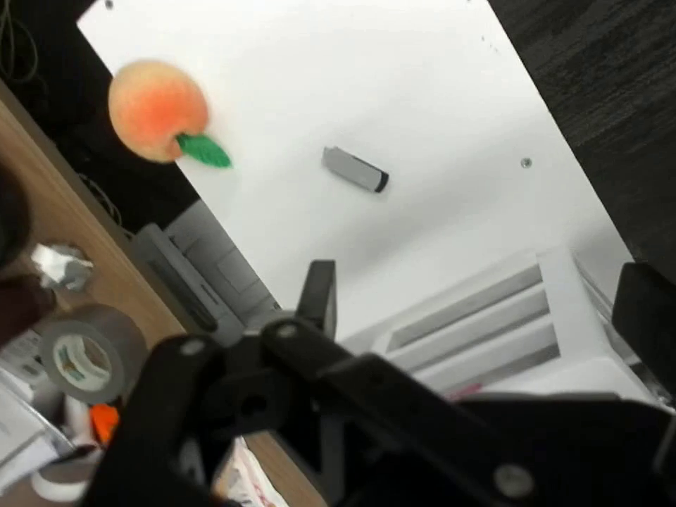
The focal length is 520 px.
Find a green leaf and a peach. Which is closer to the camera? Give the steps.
Green leaf: pixel (197, 145), depth ~ 42.8 cm
Peach: pixel (156, 101), depth ~ 38.9 cm
Compare the depths: 38.9 < 42.8
Closer to the camera: peach
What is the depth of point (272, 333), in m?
0.112
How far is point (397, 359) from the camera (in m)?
0.418
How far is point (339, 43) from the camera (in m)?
0.408
